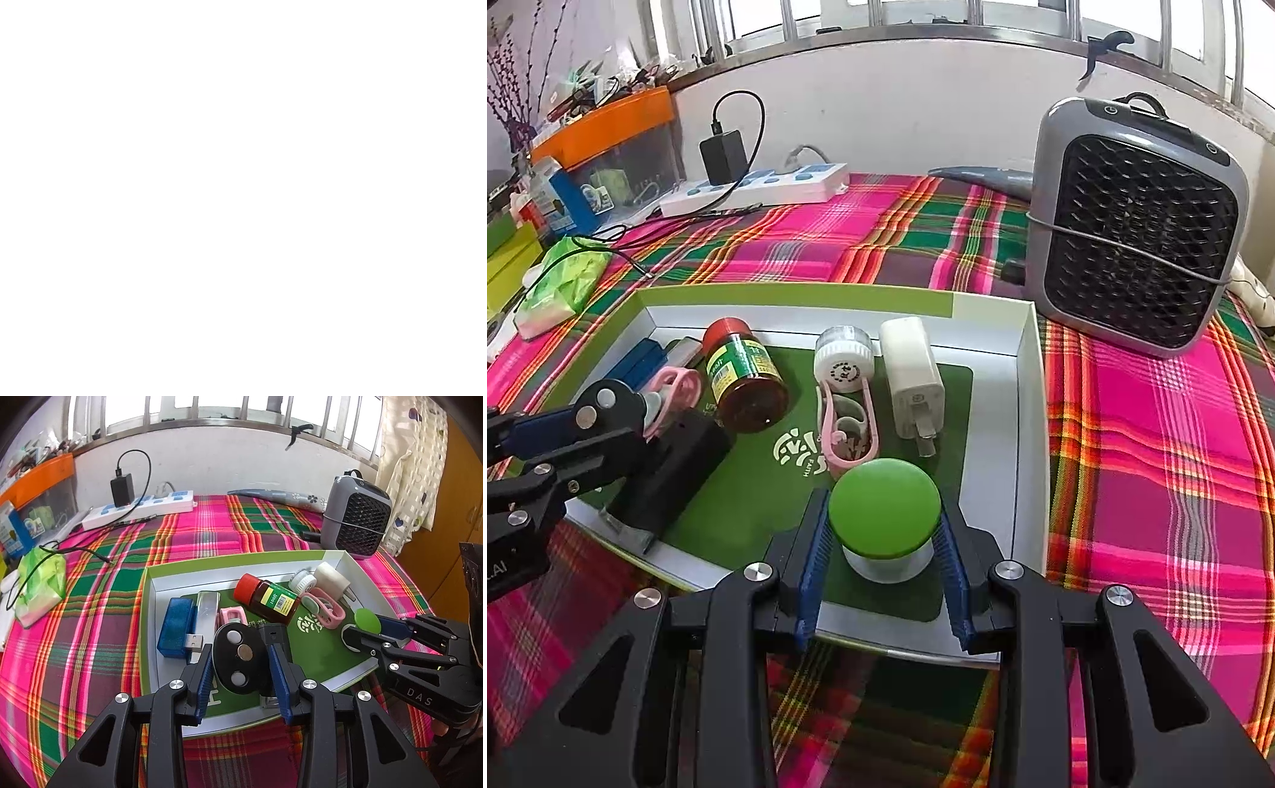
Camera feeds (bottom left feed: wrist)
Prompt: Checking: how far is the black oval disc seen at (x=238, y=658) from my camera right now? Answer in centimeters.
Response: Around 10.3cm.

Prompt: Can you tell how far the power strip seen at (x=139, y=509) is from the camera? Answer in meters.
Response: Approximately 0.290m.

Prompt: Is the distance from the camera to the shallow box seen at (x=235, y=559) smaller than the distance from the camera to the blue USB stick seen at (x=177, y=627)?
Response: no

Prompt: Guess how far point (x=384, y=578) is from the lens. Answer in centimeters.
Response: Close to 25.2cm.

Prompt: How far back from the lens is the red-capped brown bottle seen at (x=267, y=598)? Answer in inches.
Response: The depth is 6.1in.

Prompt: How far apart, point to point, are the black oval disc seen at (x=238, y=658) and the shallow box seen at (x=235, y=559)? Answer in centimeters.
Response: I'd say 10.9cm.

